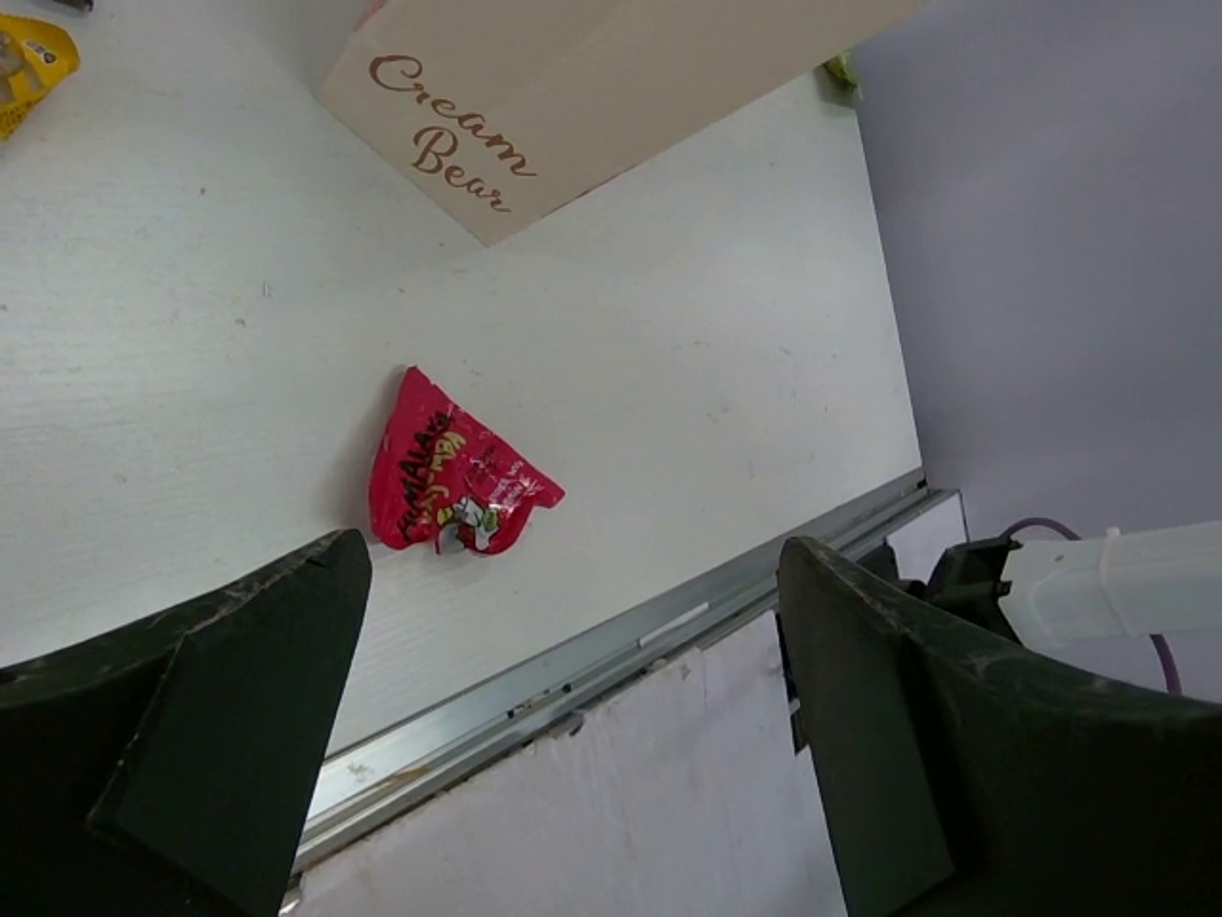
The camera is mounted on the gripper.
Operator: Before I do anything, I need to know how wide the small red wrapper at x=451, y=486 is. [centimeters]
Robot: 7.8 centimeters
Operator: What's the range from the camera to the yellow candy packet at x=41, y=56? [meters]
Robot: 0.248 meters
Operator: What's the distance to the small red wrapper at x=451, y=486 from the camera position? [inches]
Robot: 13.8 inches
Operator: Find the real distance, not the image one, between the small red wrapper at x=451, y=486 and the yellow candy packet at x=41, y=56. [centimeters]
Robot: 21.4 centimeters
